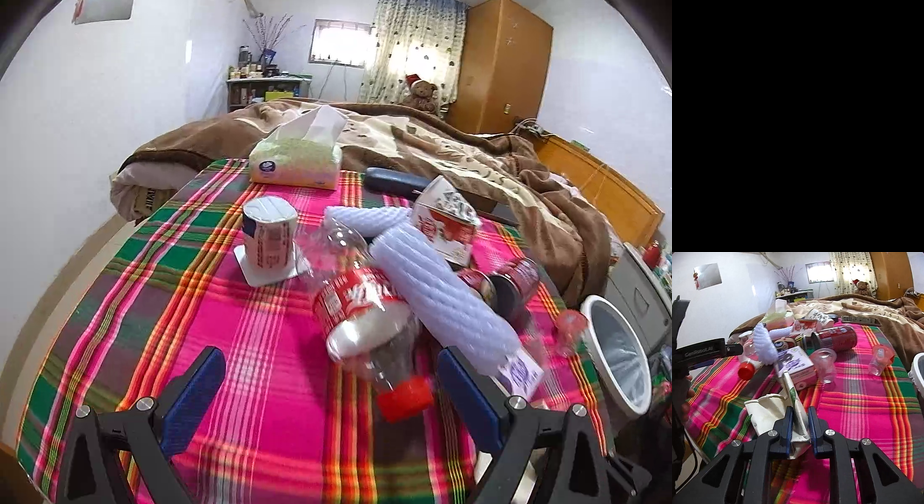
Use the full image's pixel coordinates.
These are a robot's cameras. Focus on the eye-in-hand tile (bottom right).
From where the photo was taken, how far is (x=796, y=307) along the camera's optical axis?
3.485 feet

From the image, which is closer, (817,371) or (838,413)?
(838,413)

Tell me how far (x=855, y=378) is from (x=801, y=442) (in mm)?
131

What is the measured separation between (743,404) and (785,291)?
275.5 cm

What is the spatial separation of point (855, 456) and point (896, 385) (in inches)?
5.82

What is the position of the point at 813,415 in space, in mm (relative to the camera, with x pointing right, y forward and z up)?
(14, 101, -33)

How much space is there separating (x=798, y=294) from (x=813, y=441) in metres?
2.784

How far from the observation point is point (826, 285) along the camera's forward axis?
198.4 centimetres

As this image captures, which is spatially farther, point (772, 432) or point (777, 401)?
point (777, 401)

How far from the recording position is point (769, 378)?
0.709 ft

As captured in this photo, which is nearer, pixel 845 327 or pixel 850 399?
pixel 850 399

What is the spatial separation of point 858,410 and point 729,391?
227 millimetres

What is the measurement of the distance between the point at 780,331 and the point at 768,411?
27.1 centimetres

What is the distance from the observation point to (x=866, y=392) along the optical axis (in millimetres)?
147

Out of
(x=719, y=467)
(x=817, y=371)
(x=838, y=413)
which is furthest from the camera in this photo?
(x=817, y=371)

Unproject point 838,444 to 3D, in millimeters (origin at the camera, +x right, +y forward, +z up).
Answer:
(26, 64, -42)

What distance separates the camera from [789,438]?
7.5 centimetres

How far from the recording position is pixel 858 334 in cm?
29.6

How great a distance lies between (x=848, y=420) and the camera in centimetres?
12.3

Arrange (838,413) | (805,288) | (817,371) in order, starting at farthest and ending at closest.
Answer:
(805,288)
(817,371)
(838,413)

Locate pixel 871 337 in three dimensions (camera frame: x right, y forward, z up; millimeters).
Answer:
(202, 272, 114)

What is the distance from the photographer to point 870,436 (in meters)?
0.100

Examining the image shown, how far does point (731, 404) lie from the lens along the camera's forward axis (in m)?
0.173
